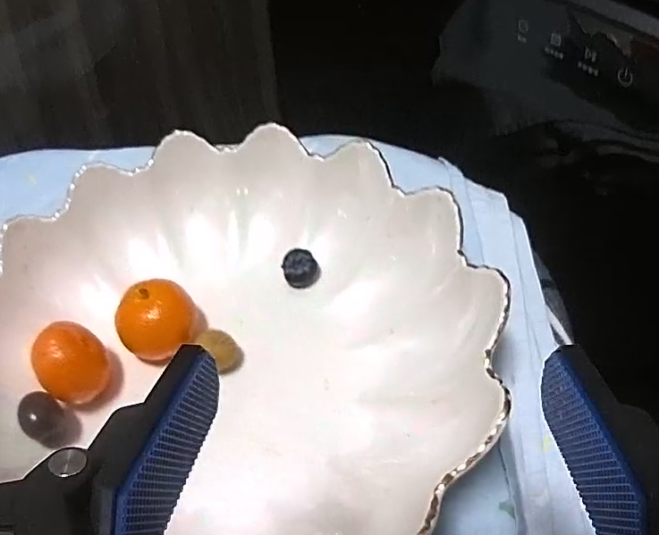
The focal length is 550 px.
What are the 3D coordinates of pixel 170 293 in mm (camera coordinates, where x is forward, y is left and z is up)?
(283, 84, -15)

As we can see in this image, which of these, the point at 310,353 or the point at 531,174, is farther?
the point at 531,174

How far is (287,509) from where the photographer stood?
0.231 metres

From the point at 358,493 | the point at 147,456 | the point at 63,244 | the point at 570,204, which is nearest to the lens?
the point at 147,456

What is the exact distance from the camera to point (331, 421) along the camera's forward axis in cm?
26.2

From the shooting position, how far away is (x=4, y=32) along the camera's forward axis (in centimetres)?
46.8

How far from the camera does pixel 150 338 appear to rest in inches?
10.89

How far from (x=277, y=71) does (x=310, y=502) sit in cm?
55.2

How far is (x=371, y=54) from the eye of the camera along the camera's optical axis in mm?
490

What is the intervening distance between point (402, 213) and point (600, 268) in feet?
0.651

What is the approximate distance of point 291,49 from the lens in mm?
607

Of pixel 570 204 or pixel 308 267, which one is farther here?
pixel 570 204

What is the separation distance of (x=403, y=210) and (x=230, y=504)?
0.564 feet

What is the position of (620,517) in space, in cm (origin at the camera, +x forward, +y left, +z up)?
(7.3, -4.5, -4.2)

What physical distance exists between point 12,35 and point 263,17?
0.303 m

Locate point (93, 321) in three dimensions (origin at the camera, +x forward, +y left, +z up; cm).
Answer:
(31.1, 14.2, -3.5)

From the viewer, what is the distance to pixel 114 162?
1.430 ft

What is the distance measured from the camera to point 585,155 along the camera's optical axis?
0.348 meters

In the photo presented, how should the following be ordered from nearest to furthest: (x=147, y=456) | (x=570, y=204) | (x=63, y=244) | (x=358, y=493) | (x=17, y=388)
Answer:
(x=147, y=456) < (x=358, y=493) < (x=17, y=388) < (x=63, y=244) < (x=570, y=204)

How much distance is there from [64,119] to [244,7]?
259 millimetres

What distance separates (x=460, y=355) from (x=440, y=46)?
27.8 centimetres

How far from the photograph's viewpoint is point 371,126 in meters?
0.557

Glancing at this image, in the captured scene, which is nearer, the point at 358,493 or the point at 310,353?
the point at 358,493
